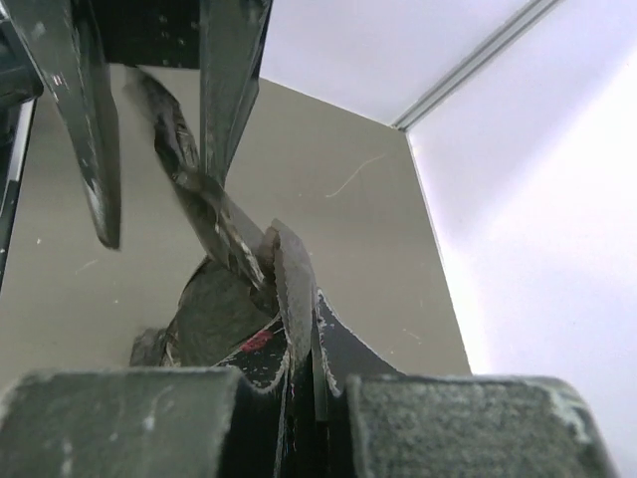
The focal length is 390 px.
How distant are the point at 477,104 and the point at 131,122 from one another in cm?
66.4

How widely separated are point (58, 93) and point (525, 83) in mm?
821

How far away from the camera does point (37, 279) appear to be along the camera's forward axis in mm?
395

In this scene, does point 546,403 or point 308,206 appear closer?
point 546,403

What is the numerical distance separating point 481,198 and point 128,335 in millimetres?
669

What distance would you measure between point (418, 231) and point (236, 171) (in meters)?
0.400

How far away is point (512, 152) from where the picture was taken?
0.739 m

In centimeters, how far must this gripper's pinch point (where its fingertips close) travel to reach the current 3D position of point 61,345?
35.4

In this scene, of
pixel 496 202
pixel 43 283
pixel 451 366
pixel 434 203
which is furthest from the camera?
pixel 434 203

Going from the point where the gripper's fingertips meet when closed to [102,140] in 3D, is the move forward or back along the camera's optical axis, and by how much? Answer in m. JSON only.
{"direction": "back", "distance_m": 0.026}

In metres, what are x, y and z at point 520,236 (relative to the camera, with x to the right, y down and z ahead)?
(0.368, -0.011, 0.708)

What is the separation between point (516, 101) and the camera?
744 millimetres

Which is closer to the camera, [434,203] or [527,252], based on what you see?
[527,252]

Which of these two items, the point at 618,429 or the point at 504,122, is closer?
the point at 618,429

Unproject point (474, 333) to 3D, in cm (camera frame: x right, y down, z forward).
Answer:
(30.1, 17.5, 75.1)

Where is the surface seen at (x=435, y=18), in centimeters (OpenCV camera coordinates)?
(21.6, -41.3, 71.3)

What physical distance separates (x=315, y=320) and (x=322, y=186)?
59.9 cm

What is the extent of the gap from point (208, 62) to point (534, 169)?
2.382 ft

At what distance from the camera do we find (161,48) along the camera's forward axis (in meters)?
0.153

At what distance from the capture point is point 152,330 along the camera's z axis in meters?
0.438

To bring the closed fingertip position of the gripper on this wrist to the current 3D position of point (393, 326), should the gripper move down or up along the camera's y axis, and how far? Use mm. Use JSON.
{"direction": "down", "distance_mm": 120}

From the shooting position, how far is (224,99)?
123 mm

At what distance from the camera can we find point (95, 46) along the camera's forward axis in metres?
0.123

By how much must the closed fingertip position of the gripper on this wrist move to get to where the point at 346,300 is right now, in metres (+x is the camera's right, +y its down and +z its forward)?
(0.049, 0.071, 0.470)

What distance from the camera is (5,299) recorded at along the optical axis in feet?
1.226

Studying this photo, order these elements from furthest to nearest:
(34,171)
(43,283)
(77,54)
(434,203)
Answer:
(434,203) > (34,171) > (43,283) > (77,54)

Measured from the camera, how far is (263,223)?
0.588 m
